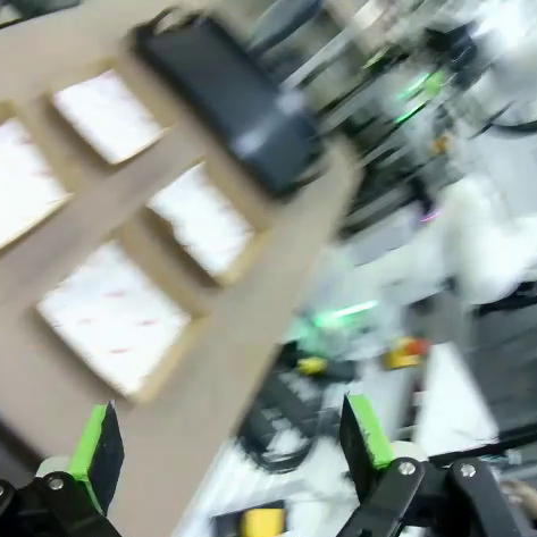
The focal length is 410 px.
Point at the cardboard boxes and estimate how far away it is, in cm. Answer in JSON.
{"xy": [115, 318], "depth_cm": 41.7}
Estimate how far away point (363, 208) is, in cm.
235.0
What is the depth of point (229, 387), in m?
0.473
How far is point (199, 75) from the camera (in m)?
0.646
